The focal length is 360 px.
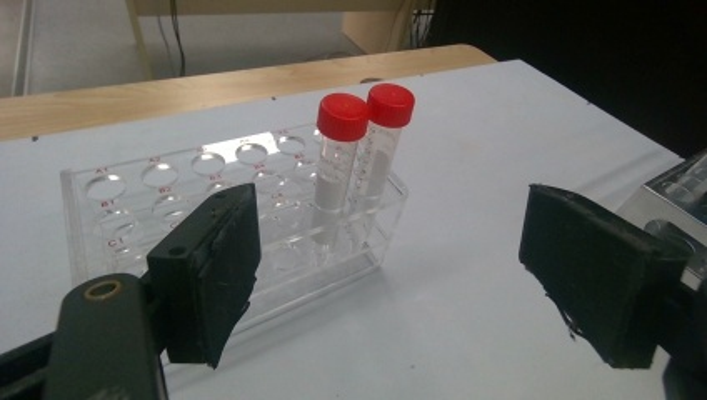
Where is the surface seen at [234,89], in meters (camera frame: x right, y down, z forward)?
(-0.136, -0.127, 0.413)

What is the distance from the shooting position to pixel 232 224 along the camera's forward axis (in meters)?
0.077

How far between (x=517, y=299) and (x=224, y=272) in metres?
0.230

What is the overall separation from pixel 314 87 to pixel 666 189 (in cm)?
35.2

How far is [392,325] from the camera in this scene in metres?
0.221

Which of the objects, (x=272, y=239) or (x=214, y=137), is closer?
(x=272, y=239)

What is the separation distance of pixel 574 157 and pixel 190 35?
209.8 centimetres

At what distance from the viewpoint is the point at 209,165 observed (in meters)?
0.194

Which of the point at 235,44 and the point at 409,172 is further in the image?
the point at 235,44

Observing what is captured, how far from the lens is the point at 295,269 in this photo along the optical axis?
203 mm

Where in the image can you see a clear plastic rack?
(150, 217)

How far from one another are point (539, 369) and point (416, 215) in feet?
0.429

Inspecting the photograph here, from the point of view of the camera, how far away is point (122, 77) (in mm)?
1575

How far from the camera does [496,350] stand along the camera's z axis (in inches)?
8.65

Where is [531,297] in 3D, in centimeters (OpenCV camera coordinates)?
(12.4, 6.8, 25.1)

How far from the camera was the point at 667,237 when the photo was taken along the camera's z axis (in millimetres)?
234

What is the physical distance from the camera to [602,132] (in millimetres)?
432
